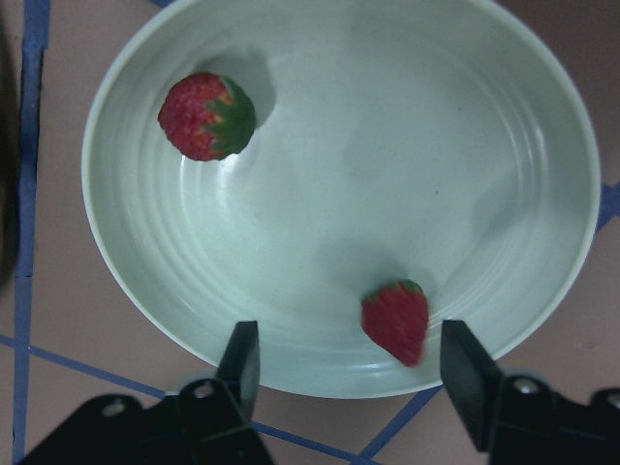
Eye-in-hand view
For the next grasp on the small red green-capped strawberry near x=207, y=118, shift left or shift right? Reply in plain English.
The small red green-capped strawberry near x=207, y=118 lies to the gripper's left.
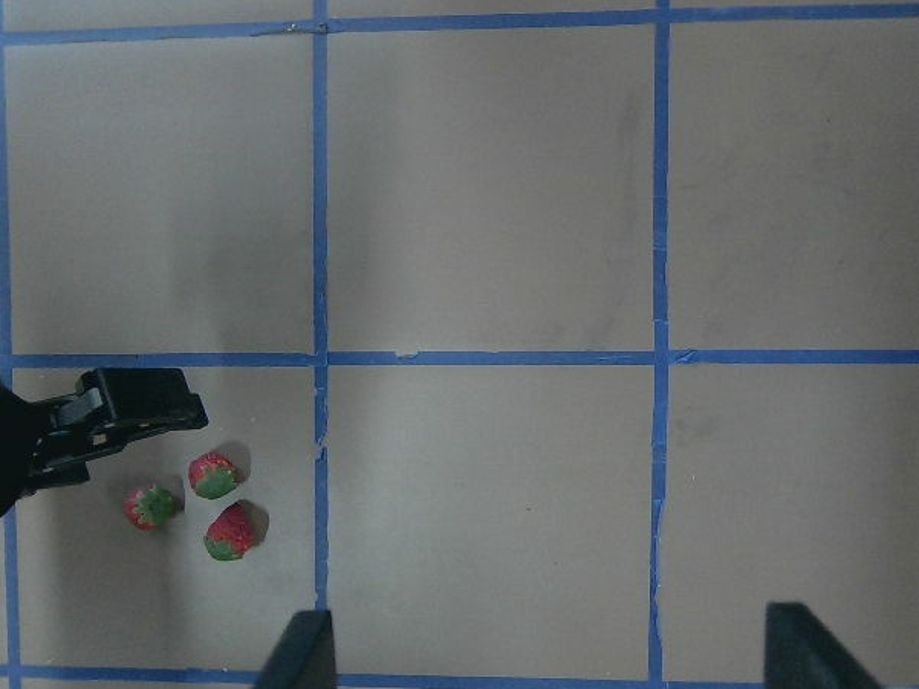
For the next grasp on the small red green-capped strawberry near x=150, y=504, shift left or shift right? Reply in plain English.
The small red green-capped strawberry near x=150, y=504 lies to the gripper's left.
